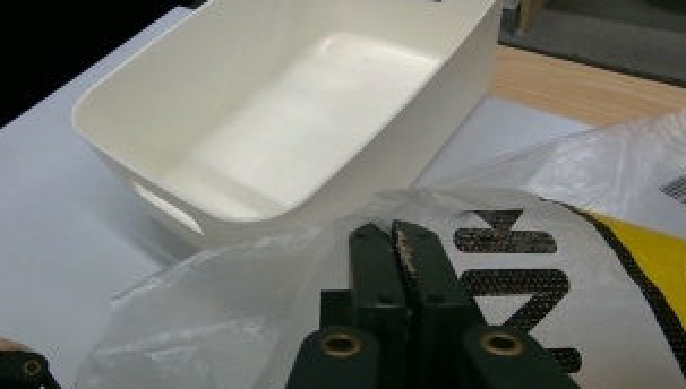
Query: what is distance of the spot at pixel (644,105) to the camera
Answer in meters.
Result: 0.394 m.
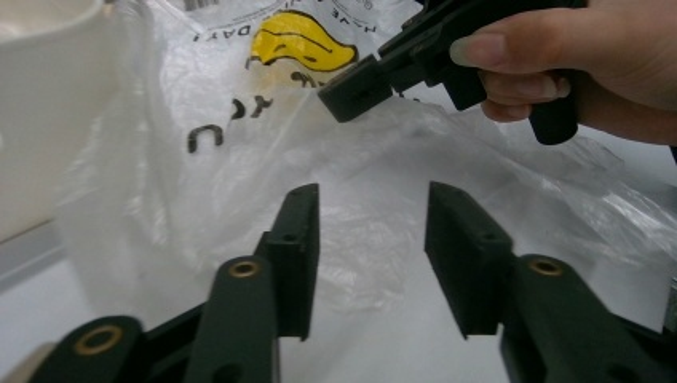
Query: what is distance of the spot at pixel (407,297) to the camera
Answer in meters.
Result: 0.171 m.
